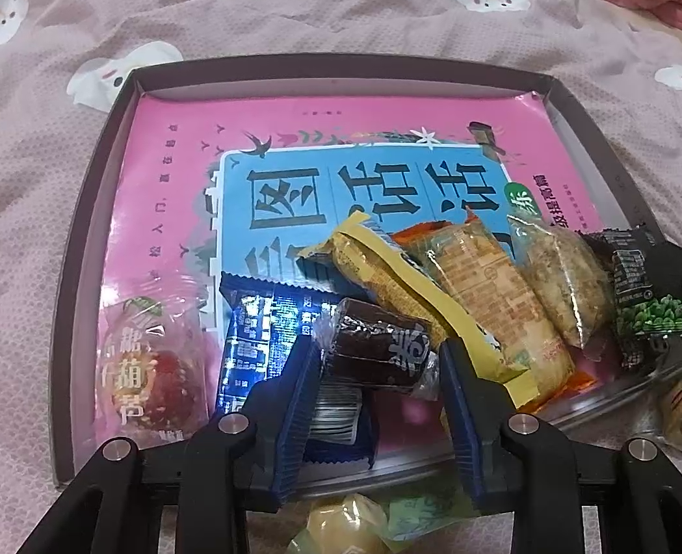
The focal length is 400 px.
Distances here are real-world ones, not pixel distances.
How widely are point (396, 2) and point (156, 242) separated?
292 millimetres

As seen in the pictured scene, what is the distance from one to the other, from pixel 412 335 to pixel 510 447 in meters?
0.05

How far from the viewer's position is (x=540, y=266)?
6.29 inches

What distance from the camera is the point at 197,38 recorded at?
0.26 metres

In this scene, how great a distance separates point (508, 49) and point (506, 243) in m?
0.20

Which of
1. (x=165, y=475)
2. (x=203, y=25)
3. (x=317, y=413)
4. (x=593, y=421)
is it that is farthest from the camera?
(x=203, y=25)

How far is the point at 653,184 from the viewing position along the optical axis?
235mm

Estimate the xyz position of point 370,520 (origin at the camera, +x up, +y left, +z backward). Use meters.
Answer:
(-0.074, -0.007, -0.105)

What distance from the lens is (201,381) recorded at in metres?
0.13

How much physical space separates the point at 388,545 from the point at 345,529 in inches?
0.55

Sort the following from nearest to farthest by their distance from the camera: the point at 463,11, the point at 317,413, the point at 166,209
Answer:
1. the point at 317,413
2. the point at 166,209
3. the point at 463,11

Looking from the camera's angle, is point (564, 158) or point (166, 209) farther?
point (564, 158)

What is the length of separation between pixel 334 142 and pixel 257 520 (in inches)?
7.66

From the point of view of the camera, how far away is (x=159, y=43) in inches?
9.84

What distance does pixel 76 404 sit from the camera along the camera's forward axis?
0.13 m

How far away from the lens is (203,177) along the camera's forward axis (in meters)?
0.20

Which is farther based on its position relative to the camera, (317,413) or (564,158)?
(564,158)

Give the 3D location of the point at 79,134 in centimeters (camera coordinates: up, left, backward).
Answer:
(7.9, 15.7, -19.0)

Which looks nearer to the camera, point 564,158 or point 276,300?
point 276,300

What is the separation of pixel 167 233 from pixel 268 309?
7.7 cm

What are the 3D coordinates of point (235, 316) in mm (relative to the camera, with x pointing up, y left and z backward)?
(-15, 38, -142)

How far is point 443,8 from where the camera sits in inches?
12.36

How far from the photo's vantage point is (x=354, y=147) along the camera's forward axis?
0.725 feet
